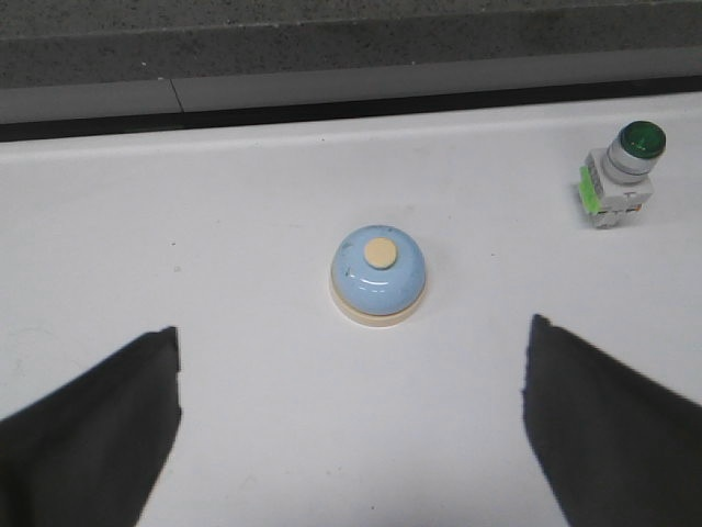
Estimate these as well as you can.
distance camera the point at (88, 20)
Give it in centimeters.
33 centimeters

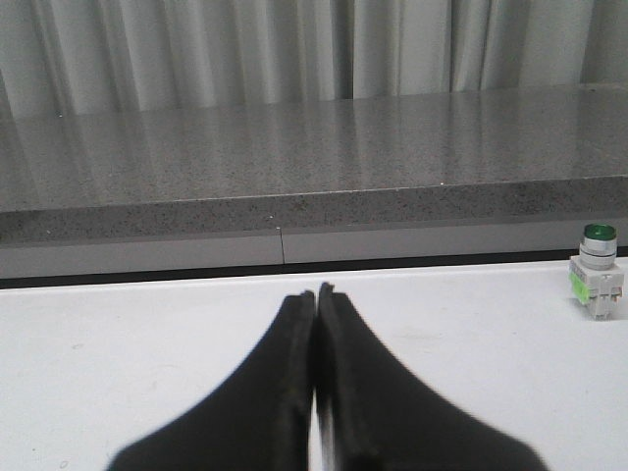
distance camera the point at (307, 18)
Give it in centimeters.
100 centimeters

